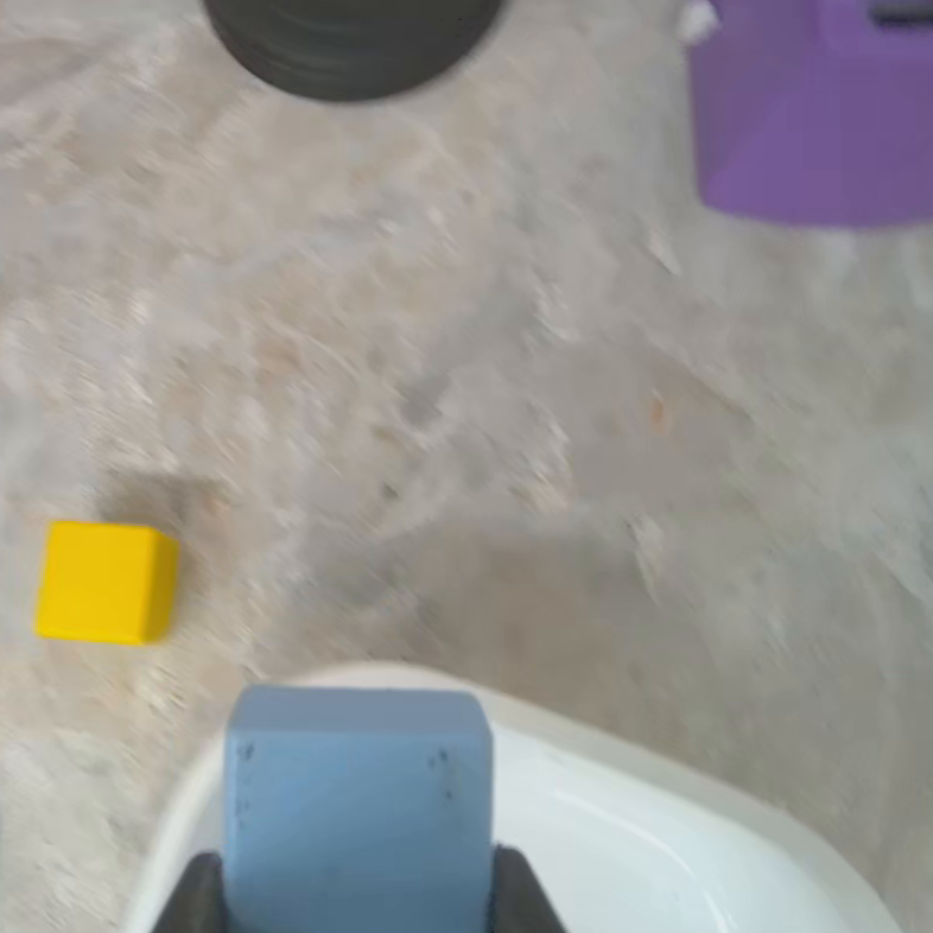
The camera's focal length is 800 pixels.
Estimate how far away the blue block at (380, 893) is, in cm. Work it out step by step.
Real size ≈ 2.7 cm
Opposite edges: (224, 893), (489, 893)
Size in the image = 489 - 224 = 265 px
Depth = focal length · real size / size in the image = 800 · 2.7 / 265 = 8.2 cm
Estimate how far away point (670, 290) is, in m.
0.263
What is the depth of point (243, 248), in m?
0.274
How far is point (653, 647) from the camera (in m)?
0.238
